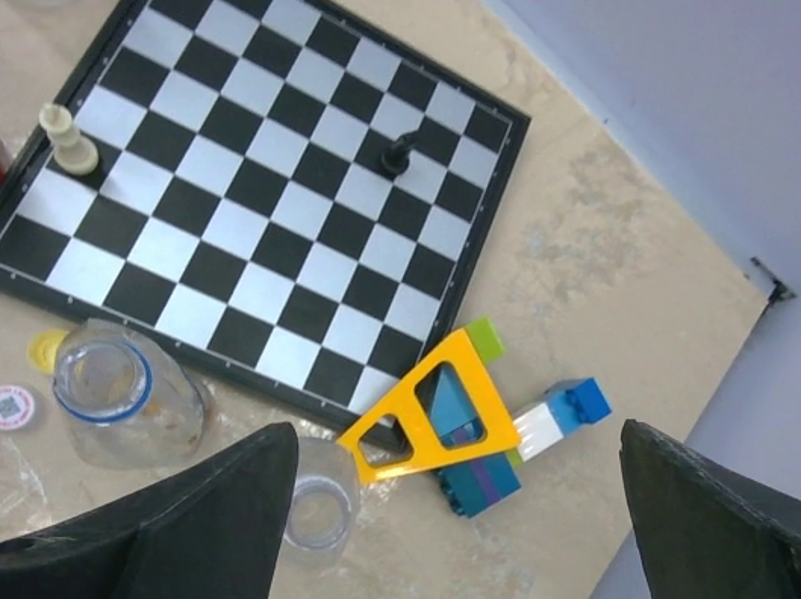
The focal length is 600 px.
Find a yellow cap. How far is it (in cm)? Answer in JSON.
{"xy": [43, 348], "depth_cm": 39.2}
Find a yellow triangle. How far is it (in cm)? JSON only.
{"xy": [456, 351], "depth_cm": 43.0}
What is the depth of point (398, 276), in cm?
46.4
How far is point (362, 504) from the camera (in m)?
0.452
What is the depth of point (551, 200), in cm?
54.7
